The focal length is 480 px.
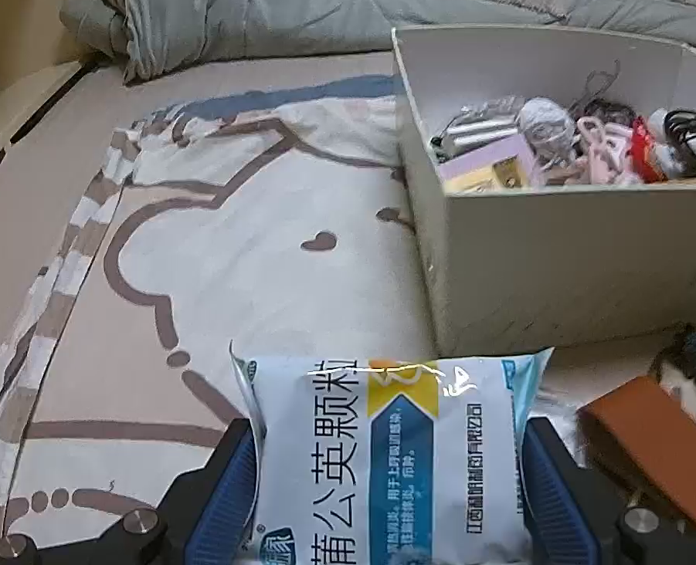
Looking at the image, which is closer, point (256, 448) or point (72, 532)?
point (256, 448)

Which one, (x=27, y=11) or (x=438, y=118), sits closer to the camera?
(x=438, y=118)

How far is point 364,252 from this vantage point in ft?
1.09

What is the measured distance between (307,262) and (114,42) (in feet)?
2.16

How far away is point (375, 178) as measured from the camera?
39.5cm

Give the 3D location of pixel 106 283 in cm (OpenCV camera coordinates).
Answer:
(-17.1, -0.1, 30.6)

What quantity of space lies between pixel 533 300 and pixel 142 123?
19.85 inches

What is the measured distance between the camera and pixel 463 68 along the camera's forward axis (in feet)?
1.28

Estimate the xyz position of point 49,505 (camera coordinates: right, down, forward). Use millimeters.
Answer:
(-158, 111, 190)

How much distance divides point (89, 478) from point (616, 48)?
53.3 cm

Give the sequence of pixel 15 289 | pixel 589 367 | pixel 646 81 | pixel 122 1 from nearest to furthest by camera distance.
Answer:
pixel 589 367 → pixel 15 289 → pixel 646 81 → pixel 122 1

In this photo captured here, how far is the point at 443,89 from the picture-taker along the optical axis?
15.93 inches

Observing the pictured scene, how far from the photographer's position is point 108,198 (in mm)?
363

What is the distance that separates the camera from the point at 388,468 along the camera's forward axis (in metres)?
0.10

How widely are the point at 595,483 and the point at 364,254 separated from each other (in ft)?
0.86

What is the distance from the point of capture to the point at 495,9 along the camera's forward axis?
65.5 cm

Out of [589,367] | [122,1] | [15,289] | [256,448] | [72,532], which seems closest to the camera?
[256,448]

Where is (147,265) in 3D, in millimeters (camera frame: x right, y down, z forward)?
(-145, -14, 323)

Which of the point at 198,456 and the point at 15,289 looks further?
the point at 15,289

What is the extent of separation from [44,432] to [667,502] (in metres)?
0.32

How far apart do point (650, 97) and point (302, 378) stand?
0.48 meters

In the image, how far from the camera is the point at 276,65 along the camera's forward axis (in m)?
0.65

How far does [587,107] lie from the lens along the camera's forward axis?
1.323 feet
